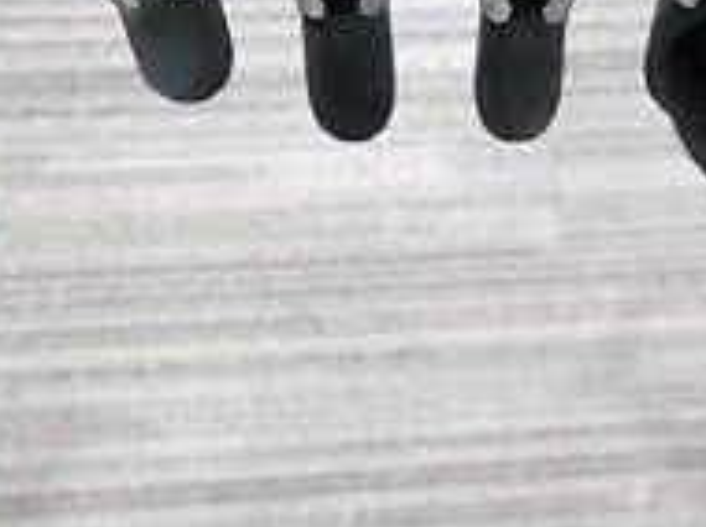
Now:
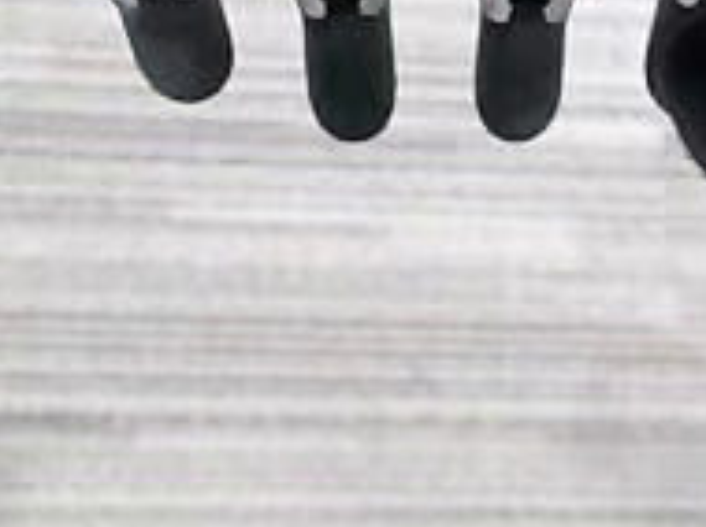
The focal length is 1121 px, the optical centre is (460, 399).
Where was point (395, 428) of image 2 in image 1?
[279, 367]
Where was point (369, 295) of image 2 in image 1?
[246, 236]
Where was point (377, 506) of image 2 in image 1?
[264, 445]
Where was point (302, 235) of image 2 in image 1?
[175, 181]
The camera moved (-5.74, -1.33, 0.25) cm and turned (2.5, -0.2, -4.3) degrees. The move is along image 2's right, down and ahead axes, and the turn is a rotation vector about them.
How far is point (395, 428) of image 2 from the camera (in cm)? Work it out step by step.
Match in image 1: (279, 367)
Lens distortion: small
With the camera's turn undone = (279, 367) rotated by (-2.5, 0.2, 4.3) degrees = (284, 403)
Disparity in x = 284 - 395 = -111 px
Pixels from centre = 284 - 460 = -176 px
Depth = (focal length * move right - pixels from centre * move ahead) / disparity = (1121 * (-5.74) - (-176) * 0.25) / (-111) = (-6434.54 - (-44)) / (-111) = -6390.54 / (-111) = 57.6 cm
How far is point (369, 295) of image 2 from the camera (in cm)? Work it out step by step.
Match in image 1: (246, 236)
Lens distortion: small
With the camera's turn undone = (246, 236) rotated by (-2.5, 0.2, 4.3) degrees = (262, 270)
Disparity in x = 262 - 369 = -107 px
Pixels from centre = 262 - 460 = -198 px
Depth = (focal length * move right - pixels from centre * move ahead) / disparity = (1121 * (-5.74) - (-198) * 0.25) / (-107) = (-6434.54 - (-49.5)) / (-107) = -6385.04 / (-107) = 59.7 cm
